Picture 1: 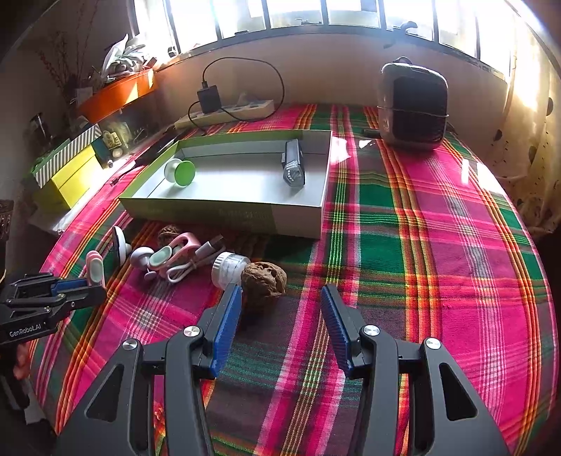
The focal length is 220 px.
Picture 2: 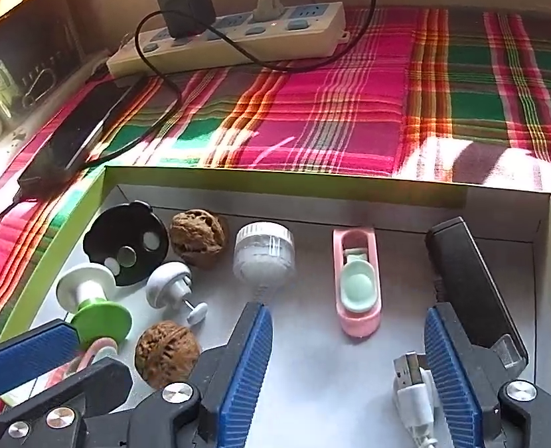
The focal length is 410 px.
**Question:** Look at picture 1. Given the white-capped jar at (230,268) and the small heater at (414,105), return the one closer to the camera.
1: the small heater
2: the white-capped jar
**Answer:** 2

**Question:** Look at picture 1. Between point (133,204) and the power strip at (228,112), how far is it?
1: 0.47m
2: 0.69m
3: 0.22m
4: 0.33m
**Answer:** 4

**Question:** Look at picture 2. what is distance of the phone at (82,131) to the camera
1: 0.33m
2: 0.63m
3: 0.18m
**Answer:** 1

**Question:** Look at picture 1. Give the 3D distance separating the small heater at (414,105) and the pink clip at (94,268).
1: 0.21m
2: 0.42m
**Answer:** 2

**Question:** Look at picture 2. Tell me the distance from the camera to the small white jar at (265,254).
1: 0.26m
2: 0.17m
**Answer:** 2

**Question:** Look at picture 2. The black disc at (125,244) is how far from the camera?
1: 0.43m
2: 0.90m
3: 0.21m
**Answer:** 3

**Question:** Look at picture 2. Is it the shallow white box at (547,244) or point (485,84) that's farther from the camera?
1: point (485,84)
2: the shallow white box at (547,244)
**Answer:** 1

